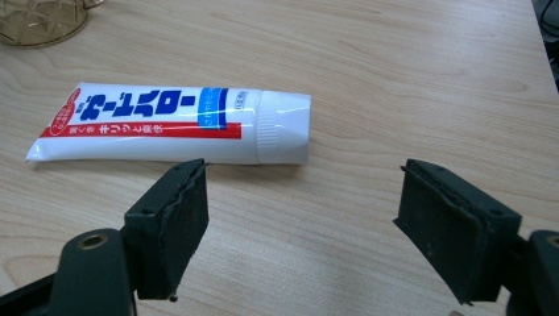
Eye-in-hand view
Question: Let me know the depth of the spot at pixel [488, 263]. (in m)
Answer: 0.065

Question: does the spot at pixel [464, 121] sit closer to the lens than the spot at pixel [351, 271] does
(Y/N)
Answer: N

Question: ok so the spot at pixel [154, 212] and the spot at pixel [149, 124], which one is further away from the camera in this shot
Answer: spot at pixel [149, 124]

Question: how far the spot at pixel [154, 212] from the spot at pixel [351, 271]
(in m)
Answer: 0.100

